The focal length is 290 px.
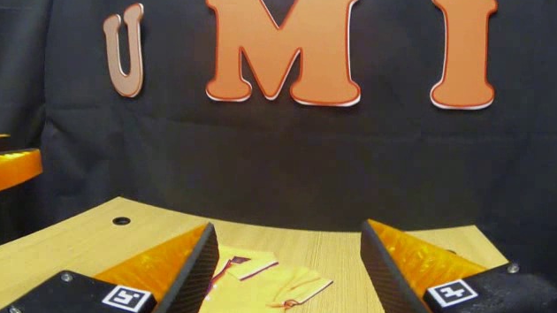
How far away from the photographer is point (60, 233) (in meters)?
0.553

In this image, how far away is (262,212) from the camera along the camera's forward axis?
747 mm

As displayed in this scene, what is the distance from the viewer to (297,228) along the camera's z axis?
746 mm

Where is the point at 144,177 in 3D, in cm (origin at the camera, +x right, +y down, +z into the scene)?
(-40.5, 8.7, 80.3)

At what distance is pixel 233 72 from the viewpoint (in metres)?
0.613

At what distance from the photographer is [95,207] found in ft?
2.690

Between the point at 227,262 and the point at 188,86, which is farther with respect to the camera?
the point at 188,86

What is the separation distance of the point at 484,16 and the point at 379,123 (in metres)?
0.377

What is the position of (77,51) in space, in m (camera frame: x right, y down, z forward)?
(-0.669, -0.349, 0.701)

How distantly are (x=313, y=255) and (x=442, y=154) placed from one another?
392 millimetres

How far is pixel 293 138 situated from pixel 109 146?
605mm

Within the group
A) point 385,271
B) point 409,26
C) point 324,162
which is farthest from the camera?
point 324,162

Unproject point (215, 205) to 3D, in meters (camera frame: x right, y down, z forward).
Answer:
(-0.174, 0.160, 0.775)

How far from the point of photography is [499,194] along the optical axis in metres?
0.582

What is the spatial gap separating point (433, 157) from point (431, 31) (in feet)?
1.050

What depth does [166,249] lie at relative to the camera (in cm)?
12.8

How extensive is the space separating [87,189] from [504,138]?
1249mm

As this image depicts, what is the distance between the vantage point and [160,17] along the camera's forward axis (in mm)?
611

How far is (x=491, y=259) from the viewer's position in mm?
459

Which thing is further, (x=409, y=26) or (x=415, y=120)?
(x=415, y=120)

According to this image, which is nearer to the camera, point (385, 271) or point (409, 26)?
point (385, 271)

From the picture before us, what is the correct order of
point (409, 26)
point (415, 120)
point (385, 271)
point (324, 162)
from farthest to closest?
point (324, 162)
point (415, 120)
point (409, 26)
point (385, 271)

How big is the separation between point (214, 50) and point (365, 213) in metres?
0.583
